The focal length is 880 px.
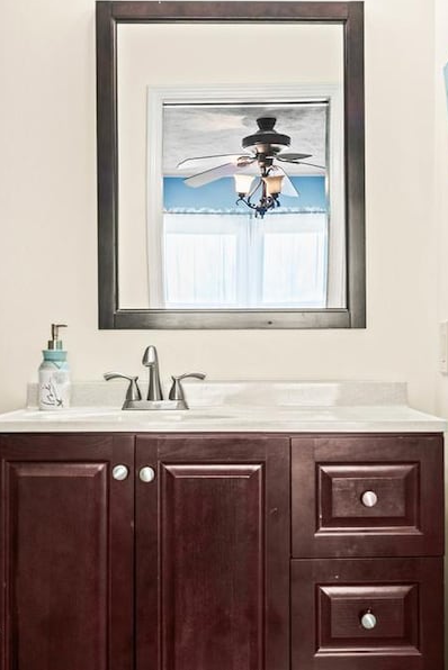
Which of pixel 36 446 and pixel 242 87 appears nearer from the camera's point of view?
pixel 36 446

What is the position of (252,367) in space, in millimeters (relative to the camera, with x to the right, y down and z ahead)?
(74, 83, 2259)

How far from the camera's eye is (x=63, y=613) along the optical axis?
1.75m

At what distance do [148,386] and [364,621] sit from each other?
31.6 inches

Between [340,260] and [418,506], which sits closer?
[418,506]

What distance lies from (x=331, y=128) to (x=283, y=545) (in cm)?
109

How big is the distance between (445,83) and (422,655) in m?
1.28

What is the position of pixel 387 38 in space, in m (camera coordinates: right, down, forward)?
(0.42, -0.76, 2.28)

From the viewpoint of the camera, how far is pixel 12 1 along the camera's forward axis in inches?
90.3

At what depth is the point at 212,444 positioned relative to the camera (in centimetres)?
176

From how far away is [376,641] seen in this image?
1732 mm

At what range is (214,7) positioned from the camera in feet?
7.41

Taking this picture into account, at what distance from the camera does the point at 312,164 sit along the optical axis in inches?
88.8

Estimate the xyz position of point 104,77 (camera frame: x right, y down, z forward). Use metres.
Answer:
(-0.30, -0.66, 2.27)

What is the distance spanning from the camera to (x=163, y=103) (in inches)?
89.5

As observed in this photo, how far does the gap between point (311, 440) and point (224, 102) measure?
3.18ft

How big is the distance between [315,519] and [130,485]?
1.25 feet

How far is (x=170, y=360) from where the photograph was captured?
226 cm

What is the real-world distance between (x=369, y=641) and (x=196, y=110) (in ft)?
4.44

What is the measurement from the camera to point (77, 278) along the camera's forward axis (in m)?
2.28

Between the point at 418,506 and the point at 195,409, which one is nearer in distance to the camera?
the point at 418,506
